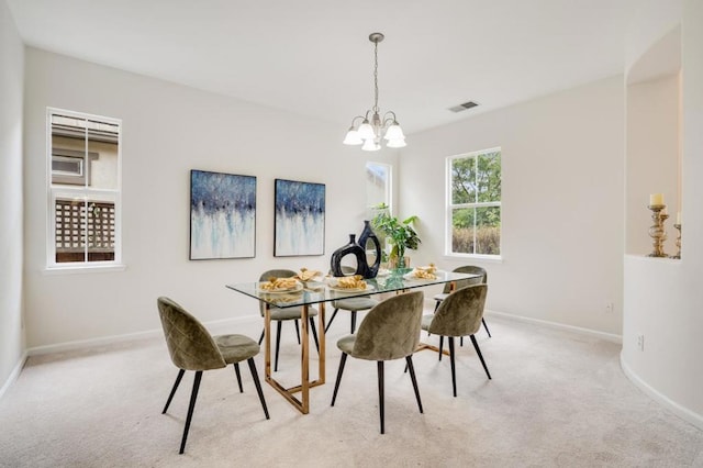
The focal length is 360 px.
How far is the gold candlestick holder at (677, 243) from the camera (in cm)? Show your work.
Opposite edges: (678, 223), (675, 259)
Actual size ≈ 26.1 cm
Apparent size = √((678 − 675)² + (259 − 223)²) = 36 px
Depth = focal length × actual size ÷ apparent size = 360 × 26.1 ÷ 36 = 261.0 cm
